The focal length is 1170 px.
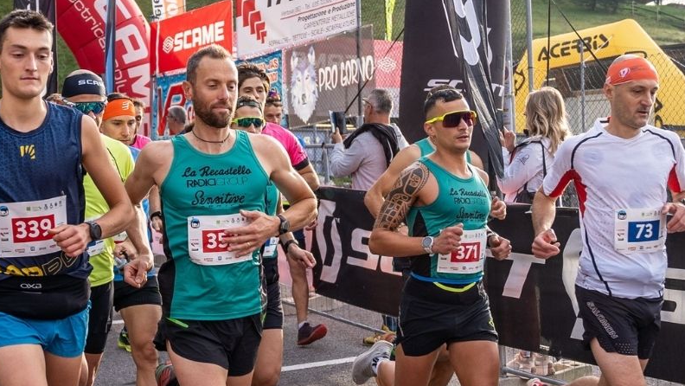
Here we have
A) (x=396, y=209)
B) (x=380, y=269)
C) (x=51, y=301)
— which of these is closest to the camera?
(x=51, y=301)

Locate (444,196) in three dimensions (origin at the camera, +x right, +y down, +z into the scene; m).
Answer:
(0.45, 0.01, 5.28)

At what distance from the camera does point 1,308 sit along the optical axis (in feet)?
14.0

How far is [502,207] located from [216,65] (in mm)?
2342

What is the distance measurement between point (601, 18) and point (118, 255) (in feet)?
210

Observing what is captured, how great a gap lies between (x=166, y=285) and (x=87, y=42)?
45.0ft

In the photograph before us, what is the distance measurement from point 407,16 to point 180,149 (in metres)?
5.05

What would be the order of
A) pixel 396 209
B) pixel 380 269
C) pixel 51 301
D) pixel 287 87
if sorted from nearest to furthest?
1. pixel 51 301
2. pixel 396 209
3. pixel 380 269
4. pixel 287 87

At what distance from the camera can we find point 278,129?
26.6 ft

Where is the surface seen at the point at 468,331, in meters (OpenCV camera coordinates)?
(0.54, 0.60, 5.15)

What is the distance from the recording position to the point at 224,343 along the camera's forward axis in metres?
4.54

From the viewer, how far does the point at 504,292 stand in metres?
7.49

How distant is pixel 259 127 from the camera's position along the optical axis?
24.0 ft

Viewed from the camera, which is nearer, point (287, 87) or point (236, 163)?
point (236, 163)

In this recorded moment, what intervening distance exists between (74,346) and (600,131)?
96.3 inches

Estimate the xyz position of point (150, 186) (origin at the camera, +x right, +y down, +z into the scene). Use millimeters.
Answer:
(-785, -26, 4735)

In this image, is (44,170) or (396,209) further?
(396,209)

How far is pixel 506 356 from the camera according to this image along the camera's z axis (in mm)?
8121

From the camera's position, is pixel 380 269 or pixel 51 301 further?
pixel 380 269

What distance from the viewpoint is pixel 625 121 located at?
515 centimetres

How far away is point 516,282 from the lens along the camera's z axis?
7.41 metres

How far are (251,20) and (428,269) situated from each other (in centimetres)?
958

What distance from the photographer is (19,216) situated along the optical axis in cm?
434
